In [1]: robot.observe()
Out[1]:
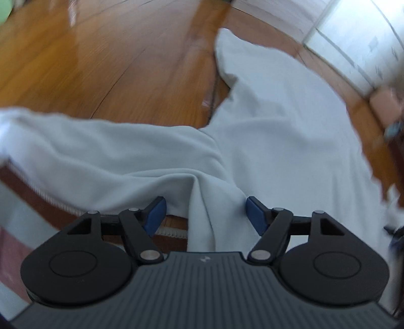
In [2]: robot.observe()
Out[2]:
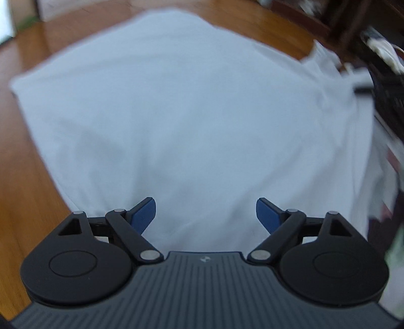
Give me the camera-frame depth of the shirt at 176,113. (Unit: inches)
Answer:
8.1 inches
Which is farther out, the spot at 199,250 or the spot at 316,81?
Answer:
the spot at 316,81
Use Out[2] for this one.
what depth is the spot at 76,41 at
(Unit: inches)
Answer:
10.5 inches
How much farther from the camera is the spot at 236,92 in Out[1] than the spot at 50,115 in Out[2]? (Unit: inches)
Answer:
3.2 inches
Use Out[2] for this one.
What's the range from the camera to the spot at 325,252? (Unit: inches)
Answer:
2.3 inches
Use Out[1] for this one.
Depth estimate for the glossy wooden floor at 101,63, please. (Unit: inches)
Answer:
8.2 inches
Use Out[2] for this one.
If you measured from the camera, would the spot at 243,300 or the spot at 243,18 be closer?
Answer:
the spot at 243,300
